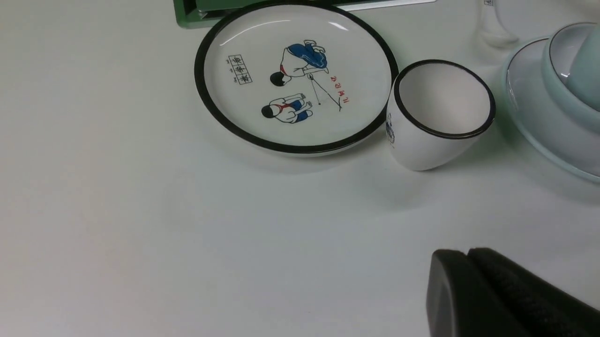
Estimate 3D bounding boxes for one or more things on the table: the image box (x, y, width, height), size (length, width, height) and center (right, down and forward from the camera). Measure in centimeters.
white cup: [386, 59, 109, 112], [7.4, 7.4, 7.7], [10.6, -3.4, 35.2] cm

